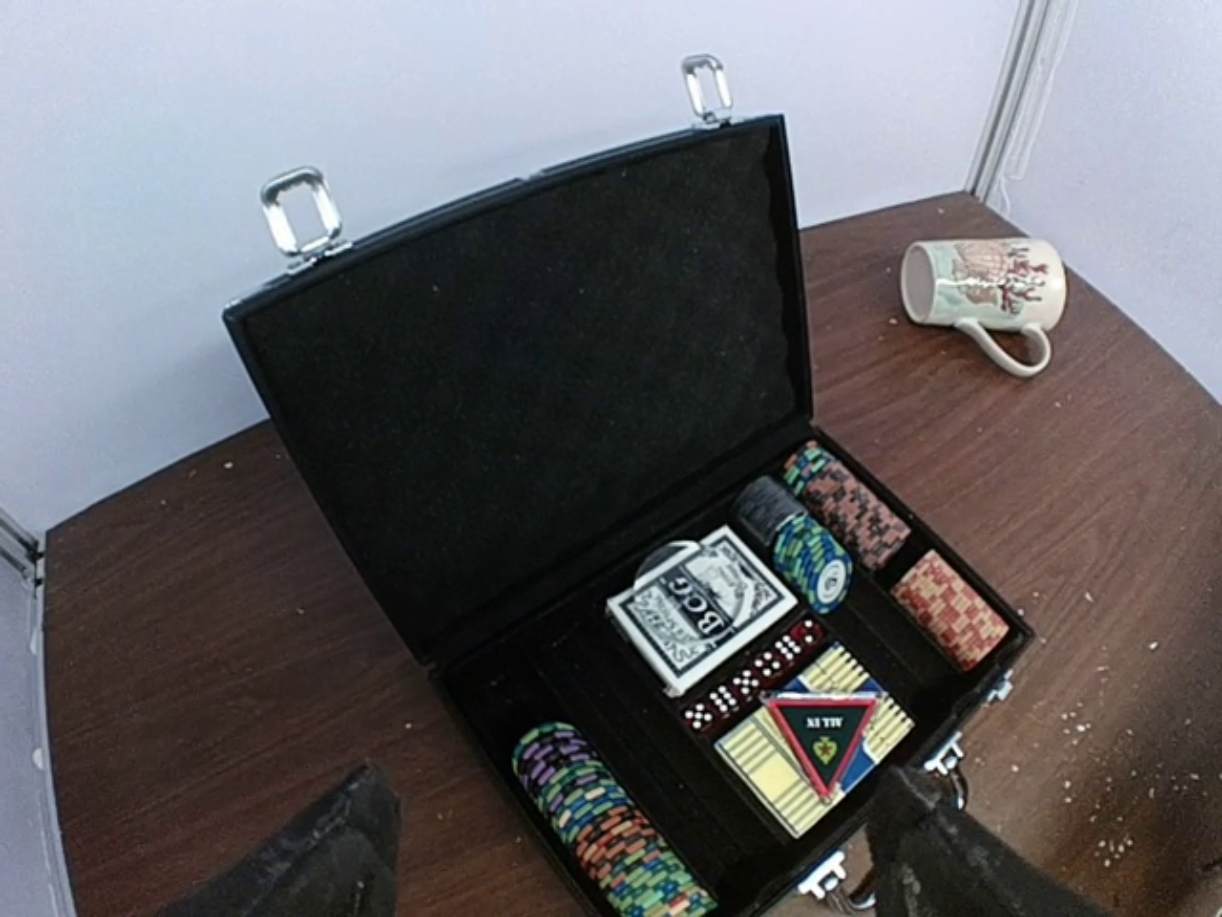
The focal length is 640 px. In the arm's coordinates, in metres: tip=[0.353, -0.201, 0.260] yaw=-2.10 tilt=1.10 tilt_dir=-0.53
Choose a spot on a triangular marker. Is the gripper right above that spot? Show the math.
Triangular marker: pixel (821, 725)
Spot straight below the gripper: (628, 877)
Error right in the picture ≈ 0.099 m
Error up in the picture ≈ 0.076 m
Picture right, in the arm's axes = (cos(yaw), sin(yaw)) = (cos(-2.10), sin(-2.10)) = (-0.505, -0.863)
Picture up, in the arm's axes = (-sin(yaw), cos(yaw)) = (0.863, -0.505)
Move = error right × picture right + error up × picture up = 0.099 × (-0.505, -0.863) + 0.076 × (0.863, -0.505) = (0.016, -0.124) m
Target = tip + move = (0.353, -0.201) + (0.016, -0.124) = (0.369, -0.325) m
Length of the move = √(0.016² + (-0.124)²) = 0.125 m
Lined up (within 0.02 m)? 0.125 ≥ 0.02, so no
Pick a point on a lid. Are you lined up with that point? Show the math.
Lid: pixel (516, 367)
Spot straight below the gripper: (628, 877)
Error right in the picture ≈ -0.056 m
Error up in the picture ≈ 0.208 m
Picture right, in the arm's axes = (cos(yaw), sin(yaw)) = (cos(-2.10), sin(-2.10)) = (-0.505, -0.863)
Picture up, in the arm's axes = (-sin(yaw), cos(yaw)) = (0.863, -0.505)
Move = error right × picture right + error up × picture up = -0.056 × (-0.505, -0.863) + 0.208 × (0.863, -0.505) = (0.208, -0.057) m
Target = tip + move = (0.353, -0.201) + (0.208, -0.057) = (0.561, -0.258) m
Length of the move = √(0.208² + (-0.057)²) = 0.216 m
Lined up (within 0.02 m)? 0.216 ≥ 0.02, so no
